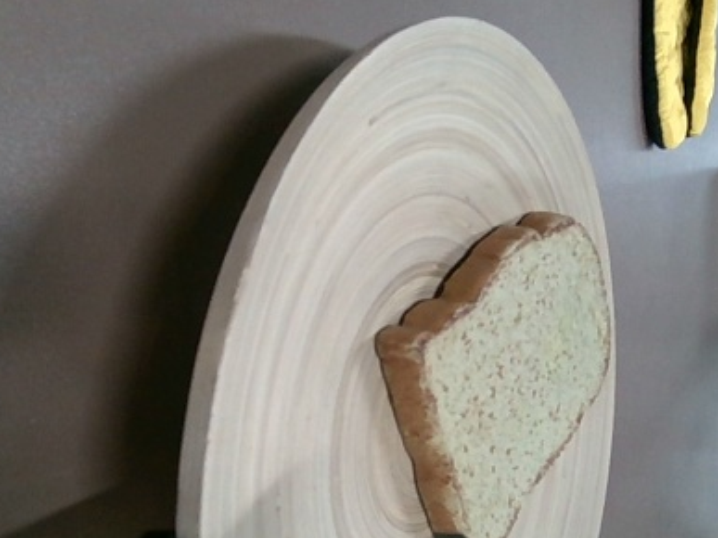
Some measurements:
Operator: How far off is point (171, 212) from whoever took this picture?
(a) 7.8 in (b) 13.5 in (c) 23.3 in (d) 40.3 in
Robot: a
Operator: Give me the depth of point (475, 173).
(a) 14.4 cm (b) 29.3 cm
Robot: b
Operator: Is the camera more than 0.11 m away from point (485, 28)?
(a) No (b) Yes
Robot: b
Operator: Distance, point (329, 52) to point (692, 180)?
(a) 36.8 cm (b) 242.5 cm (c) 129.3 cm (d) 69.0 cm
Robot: d
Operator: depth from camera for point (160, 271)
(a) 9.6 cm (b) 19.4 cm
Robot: b
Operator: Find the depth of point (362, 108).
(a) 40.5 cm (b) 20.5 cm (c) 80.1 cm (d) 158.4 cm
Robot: b
